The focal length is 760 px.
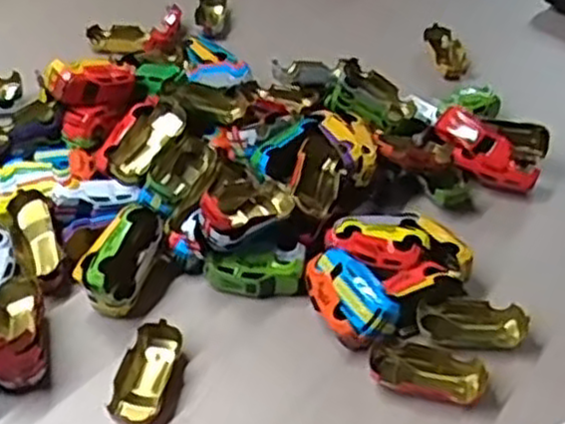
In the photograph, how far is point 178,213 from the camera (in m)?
0.515

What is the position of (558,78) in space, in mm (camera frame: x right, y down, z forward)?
(251, -122, 693)

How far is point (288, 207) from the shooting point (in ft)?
1.613

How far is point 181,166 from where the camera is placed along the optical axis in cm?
54.6

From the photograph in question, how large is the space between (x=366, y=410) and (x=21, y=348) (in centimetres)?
19.2

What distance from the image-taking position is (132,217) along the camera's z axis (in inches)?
18.59

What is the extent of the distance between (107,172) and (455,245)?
0.239 meters

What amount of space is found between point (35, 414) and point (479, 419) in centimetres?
24.7

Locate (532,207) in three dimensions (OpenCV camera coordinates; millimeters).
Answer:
(177, -4, 543)

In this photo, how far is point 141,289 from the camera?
1.583 ft

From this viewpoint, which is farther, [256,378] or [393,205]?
[393,205]

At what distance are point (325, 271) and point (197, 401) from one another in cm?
10.8

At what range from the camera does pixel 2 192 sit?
52.1 centimetres

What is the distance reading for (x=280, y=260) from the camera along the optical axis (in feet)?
1.578

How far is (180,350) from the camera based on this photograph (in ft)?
1.508

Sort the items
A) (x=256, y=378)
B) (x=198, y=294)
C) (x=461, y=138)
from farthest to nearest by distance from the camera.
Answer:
(x=461, y=138) > (x=198, y=294) > (x=256, y=378)

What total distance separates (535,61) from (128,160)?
0.385 metres

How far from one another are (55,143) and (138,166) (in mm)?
76

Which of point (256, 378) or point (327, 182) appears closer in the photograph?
point (256, 378)

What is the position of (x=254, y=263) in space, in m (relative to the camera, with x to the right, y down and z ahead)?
(-0.018, 0.032, 0.481)

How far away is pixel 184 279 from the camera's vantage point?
1.646 feet

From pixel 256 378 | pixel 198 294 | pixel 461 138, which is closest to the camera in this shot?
pixel 256 378
